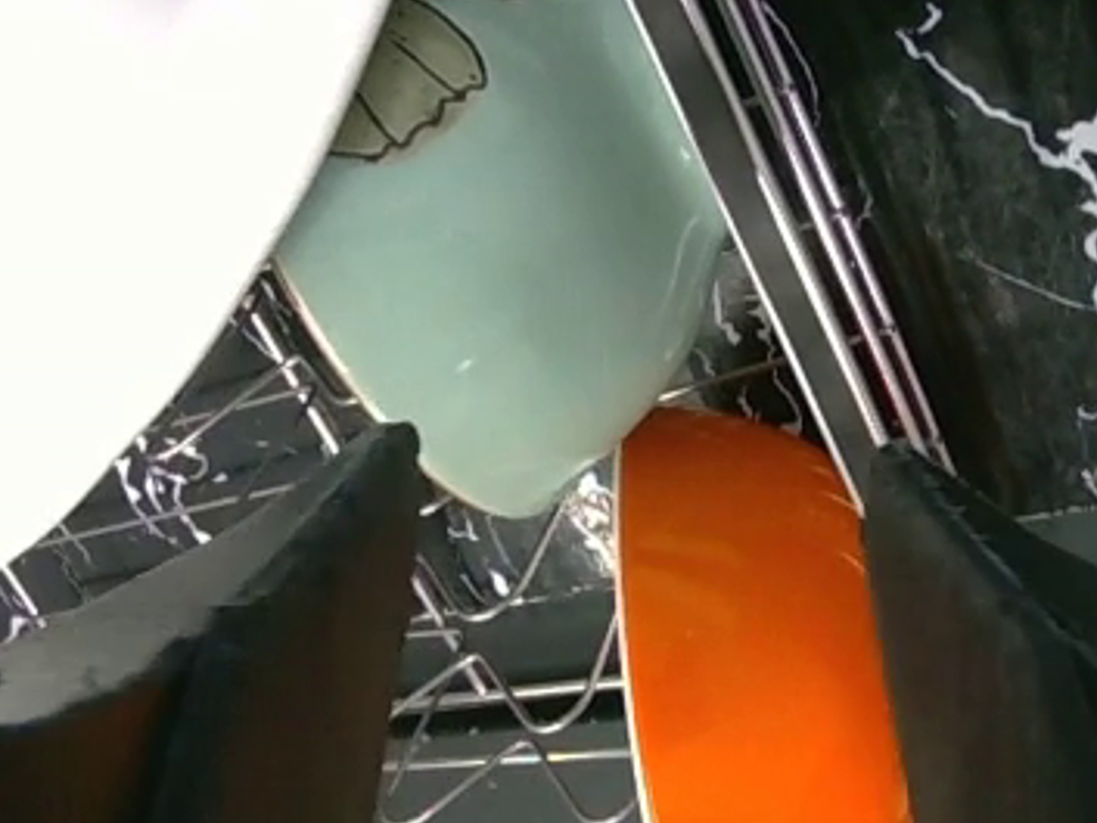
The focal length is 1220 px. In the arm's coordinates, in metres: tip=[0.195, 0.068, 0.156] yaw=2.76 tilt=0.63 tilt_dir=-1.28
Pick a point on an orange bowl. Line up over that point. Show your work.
Orange bowl: pixel (775, 802)
Spot straight below the gripper: (910, 164)
Error right in the image ≈ 0.008 m (measured in the arm's xy plane; from this camera angle, the point appears left of the landing spot)
Error up in the image ≈ -0.086 m
Image right, in the arm's axes = (cos(yaw), sin(yaw)) = (cos(2.76), sin(2.76)) = (-0.928, 0.372)
Image up, in the arm's axes = (-sin(yaw), cos(yaw)) = (-0.372, -0.928)
Move = error right × image right + error up × image up = 0.008 × (-0.928, 0.372) + (-0.086) × (-0.372, -0.928) = (0.025, 0.083) m
New position = tip + move = (0.195, 0.068) + (0.025, 0.083) = (0.220, 0.151) m
Distance to move = √(0.025² + 0.083²) = 0.087 m
Already lined up (within 0.02 m)? 0.087 ≥ 0.02, so no
